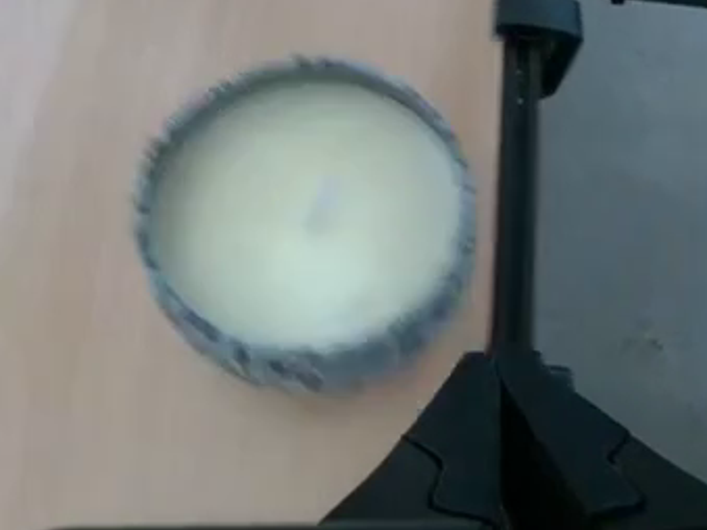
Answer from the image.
**Question:** What's the straight distance from the blue-speckled bowl near (336, 368) over to the pale tealight candle near (307, 195) in metres? No need to be exact.
**Answer:** 0.03

**Question:** camera to the pale tealight candle near (307, 195) distance pls
Report lengths in metres. No need to be exact.
**Answer:** 0.13

**Question:** What would you say the width of the pale tealight candle near (307, 195) is in metres? No need to be exact.
**Answer:** 0.06

**Question:** What's the camera depth reading for the blue-speckled bowl near (336, 368) in metres? No need to be exact.
**Answer:** 0.12

**Question:** Looking at the picture, what's the actual width of the blue-speckled bowl near (336, 368) in metres? No need to be exact.
**Answer:** 0.06

